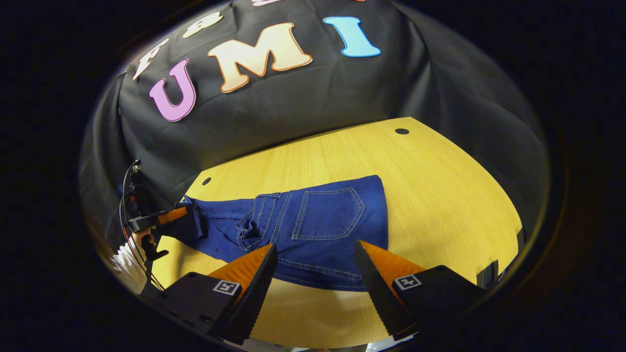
[INFO] range the yellow table @ (440, 195) to the jeans @ (313, 230): 286 mm
[INFO] viewer distance to the jeans @ (313, 230): 253 mm
[INFO] the back pocket @ (330, 215) distance from the surface at (396, 157): 288 mm
[INFO] the back pocket @ (330, 215) depth: 264 mm
[INFO] the surface at (321, 244) ↔ the surface at (428, 193) distance: 259 mm
[INFO] closest to lens, the yellow table @ (440, 195) or the surface at (238, 182): the yellow table @ (440, 195)
[INFO] the surface at (321, 244) or the surface at (396, 157) farther away: the surface at (396, 157)
[INFO] nearest pick (the surface at (337, 153), the surface at (428, 193)): the surface at (428, 193)
